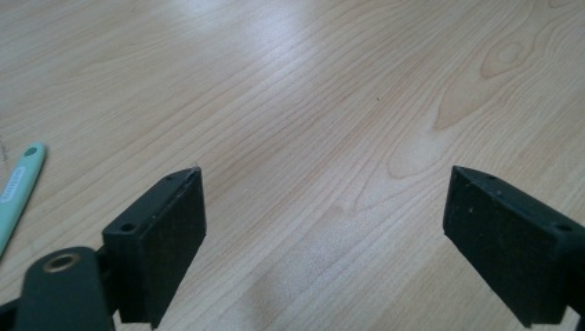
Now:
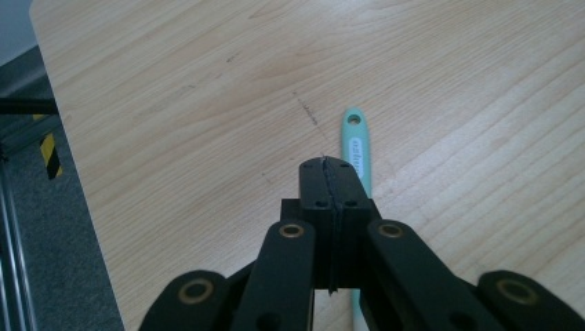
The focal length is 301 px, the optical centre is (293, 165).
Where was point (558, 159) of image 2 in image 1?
[187, 165]
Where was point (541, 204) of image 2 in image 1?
hidden
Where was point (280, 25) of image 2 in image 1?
[16, 80]
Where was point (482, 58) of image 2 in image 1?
[163, 92]
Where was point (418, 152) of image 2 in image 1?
[82, 173]
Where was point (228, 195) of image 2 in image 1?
out of view
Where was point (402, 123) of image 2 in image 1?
[79, 151]
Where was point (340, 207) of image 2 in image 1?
on the gripper
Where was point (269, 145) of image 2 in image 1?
out of view
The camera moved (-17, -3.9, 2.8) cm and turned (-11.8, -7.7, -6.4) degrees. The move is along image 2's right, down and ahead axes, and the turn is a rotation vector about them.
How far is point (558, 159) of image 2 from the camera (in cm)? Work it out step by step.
In image 1: (187, 165)
Lens distortion: small
With the camera's turn undone = (187, 165) rotated by (11.8, 7.7, 6.4) degrees = (233, 94)
Parallax in x = 233 - 558 = -325 px
Pixels from centre = 233 - 293 = -60 px
Depth = (focal length * move right - pixels from centre * move ahead) / parallax = (301 * (-17) - (-60) * 2.8) / (-325) = (-5117 - (-168)) / (-325) = -4949 / (-325) = 15.2 cm
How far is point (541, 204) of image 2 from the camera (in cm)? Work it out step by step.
In image 1: hidden, so can't triangulate
Estimated depth ≈ 14.4 cm
